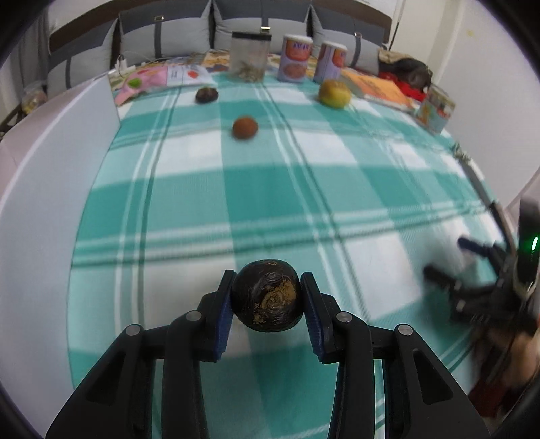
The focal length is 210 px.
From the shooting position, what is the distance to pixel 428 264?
17.7 cm

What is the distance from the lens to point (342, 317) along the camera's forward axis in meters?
0.072

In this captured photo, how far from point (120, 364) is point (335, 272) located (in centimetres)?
16.0

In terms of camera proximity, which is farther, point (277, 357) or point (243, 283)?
point (277, 357)

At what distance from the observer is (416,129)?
382 millimetres

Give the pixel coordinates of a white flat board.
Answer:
(68, 142)

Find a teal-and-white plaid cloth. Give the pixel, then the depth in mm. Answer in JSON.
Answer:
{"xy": [270, 189], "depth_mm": 205}

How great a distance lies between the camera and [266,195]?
0.201 metres

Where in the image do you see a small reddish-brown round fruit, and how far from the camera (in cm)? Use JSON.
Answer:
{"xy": [245, 127], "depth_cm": 23.3}

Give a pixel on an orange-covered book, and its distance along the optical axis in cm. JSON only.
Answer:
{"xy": [378, 86], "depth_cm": 44.7}

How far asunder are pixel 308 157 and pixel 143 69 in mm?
439

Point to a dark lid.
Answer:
[251, 36]

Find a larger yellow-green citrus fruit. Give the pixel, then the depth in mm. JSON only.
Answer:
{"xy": [334, 94], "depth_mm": 313}

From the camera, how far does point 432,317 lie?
0.143 m

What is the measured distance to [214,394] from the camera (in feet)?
0.336

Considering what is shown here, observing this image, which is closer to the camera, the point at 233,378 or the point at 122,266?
the point at 233,378

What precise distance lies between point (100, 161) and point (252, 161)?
0.208m

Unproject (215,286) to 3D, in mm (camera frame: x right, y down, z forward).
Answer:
(-39, 47, 147)

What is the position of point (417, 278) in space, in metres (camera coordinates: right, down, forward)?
(0.153, 0.056, 0.167)

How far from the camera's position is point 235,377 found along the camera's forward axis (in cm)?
11.2

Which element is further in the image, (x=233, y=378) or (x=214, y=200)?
(x=214, y=200)

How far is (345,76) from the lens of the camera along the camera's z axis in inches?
17.57

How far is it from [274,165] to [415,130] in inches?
16.20
